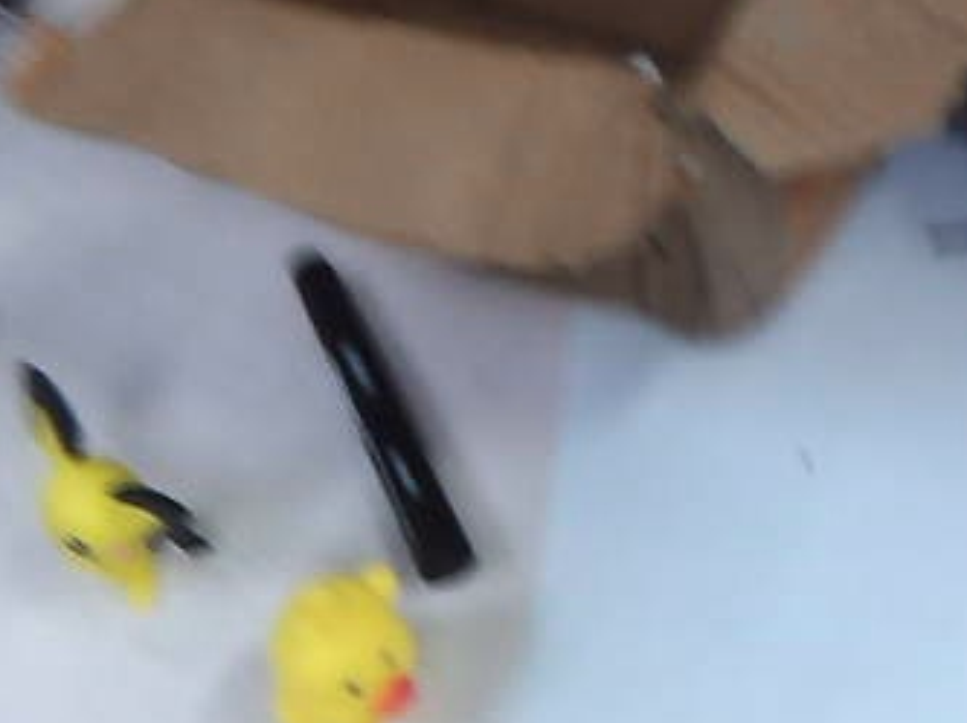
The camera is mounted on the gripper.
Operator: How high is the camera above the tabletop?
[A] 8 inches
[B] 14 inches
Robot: [B] 14 inches
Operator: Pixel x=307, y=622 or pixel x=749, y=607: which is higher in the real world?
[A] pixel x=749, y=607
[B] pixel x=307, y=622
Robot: [B] pixel x=307, y=622
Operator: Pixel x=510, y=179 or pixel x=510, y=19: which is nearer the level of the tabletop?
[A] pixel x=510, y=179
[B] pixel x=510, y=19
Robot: [B] pixel x=510, y=19
